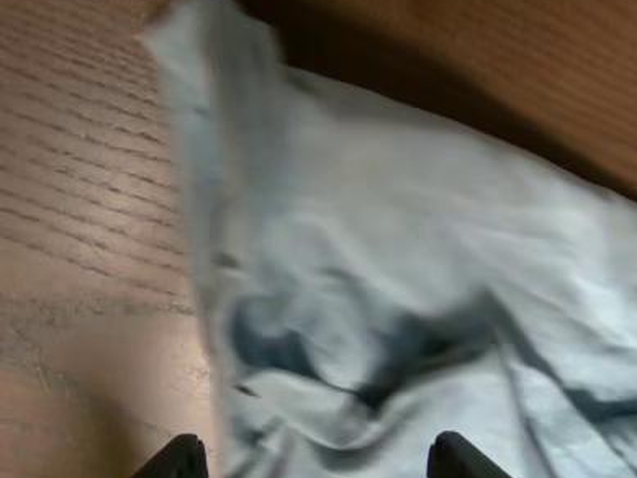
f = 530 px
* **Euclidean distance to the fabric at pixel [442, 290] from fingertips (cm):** 12.2
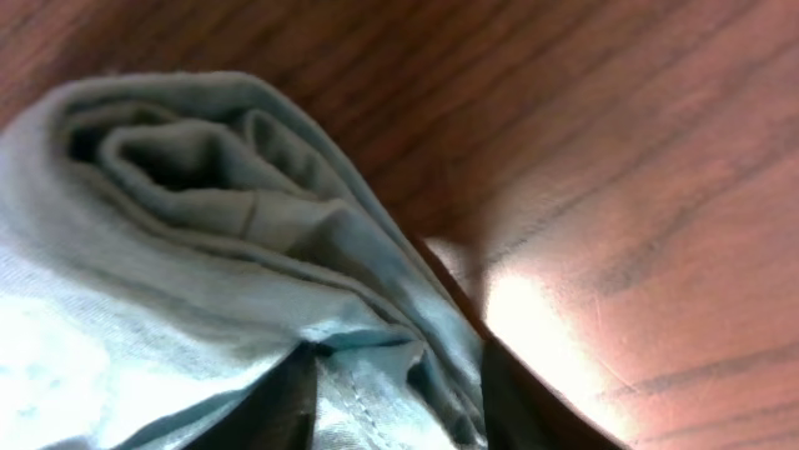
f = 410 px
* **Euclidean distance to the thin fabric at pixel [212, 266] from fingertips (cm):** 4.7
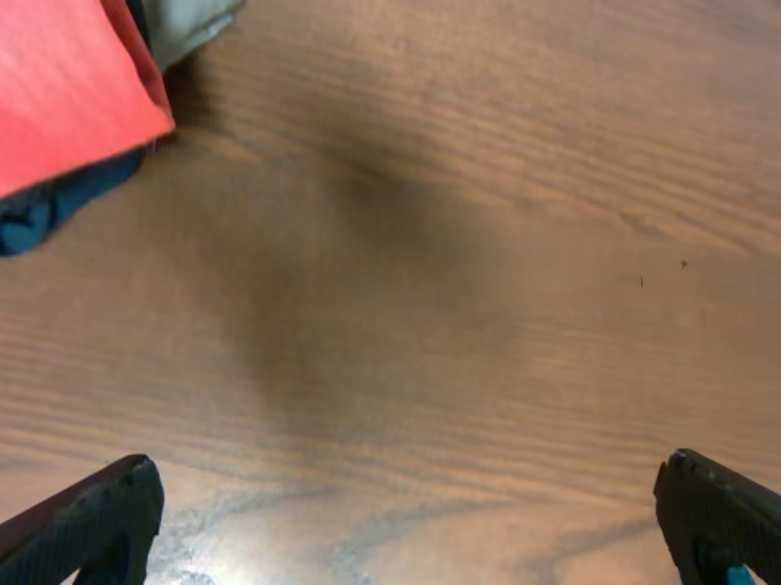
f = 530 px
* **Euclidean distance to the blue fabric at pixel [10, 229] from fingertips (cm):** 26.0
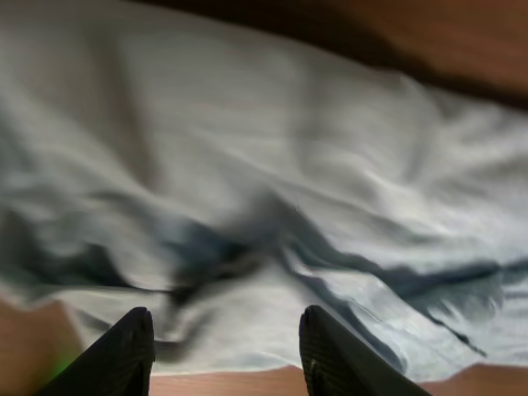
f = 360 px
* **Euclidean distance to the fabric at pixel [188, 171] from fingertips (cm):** 5.8
